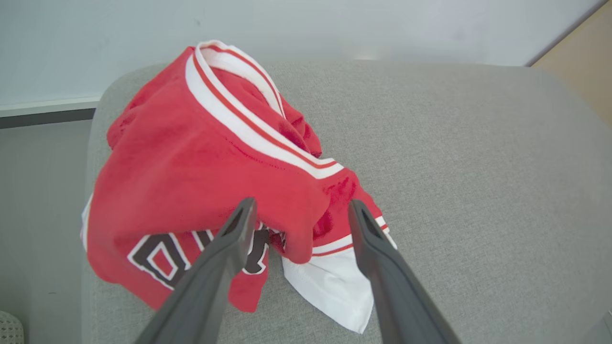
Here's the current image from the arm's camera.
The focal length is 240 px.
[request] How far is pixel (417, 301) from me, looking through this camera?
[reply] 0.062 meters
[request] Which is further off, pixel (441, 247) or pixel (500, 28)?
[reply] pixel (500, 28)
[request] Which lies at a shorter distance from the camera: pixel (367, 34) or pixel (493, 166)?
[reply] pixel (493, 166)
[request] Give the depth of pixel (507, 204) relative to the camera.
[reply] 0.262 meters
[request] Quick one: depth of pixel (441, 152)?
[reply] 0.288 meters
